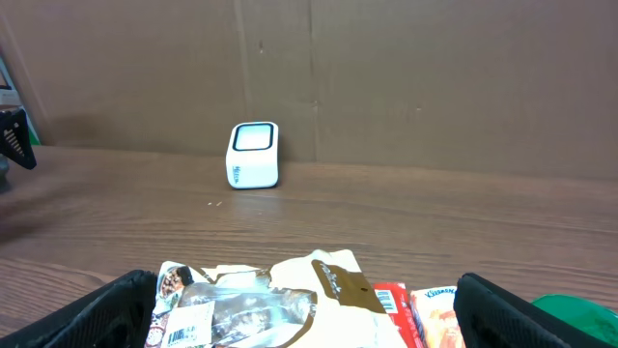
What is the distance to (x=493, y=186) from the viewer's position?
52.7 centimetres

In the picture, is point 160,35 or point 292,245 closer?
point 292,245

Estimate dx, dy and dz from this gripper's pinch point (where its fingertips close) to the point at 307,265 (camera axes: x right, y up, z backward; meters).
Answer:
(0.002, -0.064, -0.238)

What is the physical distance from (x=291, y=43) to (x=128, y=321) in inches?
22.15

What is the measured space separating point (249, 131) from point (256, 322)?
390 millimetres

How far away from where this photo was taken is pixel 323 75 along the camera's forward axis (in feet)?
1.908

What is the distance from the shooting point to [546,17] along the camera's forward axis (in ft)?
1.497

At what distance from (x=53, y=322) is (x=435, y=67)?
573 mm

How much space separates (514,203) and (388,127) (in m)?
0.239

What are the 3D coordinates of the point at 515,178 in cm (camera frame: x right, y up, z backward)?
(36.9, -1.0, -54.8)

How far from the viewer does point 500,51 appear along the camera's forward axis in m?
0.489

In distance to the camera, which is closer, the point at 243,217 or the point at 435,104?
the point at 243,217

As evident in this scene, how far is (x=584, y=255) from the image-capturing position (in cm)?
36.6

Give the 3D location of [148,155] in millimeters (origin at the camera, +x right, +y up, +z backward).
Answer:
(-379, 42, -748)

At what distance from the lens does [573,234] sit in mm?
402

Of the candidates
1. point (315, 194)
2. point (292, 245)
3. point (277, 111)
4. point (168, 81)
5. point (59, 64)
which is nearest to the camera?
point (292, 245)

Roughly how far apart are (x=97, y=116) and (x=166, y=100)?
23.4 cm

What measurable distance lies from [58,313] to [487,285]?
10.1 centimetres

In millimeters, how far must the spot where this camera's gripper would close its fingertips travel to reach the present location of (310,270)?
238

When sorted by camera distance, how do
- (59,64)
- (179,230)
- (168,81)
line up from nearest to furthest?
(179,230), (168,81), (59,64)

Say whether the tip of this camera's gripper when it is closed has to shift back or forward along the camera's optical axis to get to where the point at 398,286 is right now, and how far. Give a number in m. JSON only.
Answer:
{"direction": "forward", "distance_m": 0.233}

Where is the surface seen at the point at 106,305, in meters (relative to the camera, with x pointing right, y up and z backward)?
(-0.047, -0.032, -0.074)

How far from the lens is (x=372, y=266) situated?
368mm

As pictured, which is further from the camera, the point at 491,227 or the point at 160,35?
the point at 160,35

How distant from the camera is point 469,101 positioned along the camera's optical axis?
532 millimetres

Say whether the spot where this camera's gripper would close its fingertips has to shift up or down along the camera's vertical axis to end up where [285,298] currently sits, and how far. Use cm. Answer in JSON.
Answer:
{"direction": "down", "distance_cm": 8.3}

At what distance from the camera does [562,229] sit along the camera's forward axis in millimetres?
412
